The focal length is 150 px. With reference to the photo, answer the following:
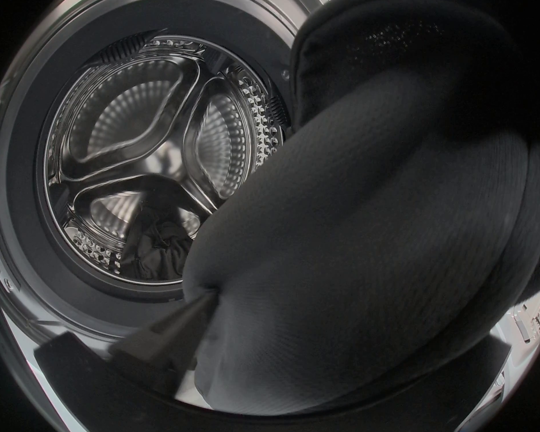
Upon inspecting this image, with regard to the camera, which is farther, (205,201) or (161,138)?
(205,201)

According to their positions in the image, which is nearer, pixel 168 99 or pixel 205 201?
pixel 168 99

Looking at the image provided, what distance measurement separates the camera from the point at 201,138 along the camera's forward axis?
323 millimetres

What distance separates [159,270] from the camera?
0.238 meters

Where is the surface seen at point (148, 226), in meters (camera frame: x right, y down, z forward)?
(-0.279, 0.025, 0.285)

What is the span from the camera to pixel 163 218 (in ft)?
1.056

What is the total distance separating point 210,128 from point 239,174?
158 millimetres

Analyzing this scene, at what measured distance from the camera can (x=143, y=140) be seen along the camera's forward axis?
0.753 feet

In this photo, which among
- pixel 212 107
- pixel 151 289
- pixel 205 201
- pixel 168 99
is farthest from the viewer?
pixel 205 201

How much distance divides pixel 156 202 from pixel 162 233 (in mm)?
83

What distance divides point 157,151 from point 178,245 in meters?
0.213

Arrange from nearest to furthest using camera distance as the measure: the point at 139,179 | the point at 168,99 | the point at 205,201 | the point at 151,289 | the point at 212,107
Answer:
the point at 151,289, the point at 168,99, the point at 139,179, the point at 212,107, the point at 205,201

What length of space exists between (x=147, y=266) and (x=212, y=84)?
17.02 inches

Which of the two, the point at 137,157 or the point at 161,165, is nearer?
the point at 137,157

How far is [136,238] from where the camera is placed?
25.7cm

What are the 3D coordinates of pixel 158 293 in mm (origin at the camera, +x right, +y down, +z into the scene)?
(-147, 103, 155)

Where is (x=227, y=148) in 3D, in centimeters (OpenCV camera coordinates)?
(-12.1, -19.3, 39.3)

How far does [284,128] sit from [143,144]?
28.9cm

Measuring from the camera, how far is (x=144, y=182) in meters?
0.273

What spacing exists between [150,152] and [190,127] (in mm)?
105

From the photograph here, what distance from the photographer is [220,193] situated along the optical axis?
1.417 ft

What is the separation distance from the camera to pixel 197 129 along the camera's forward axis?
0.996ft

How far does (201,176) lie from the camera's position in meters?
0.363
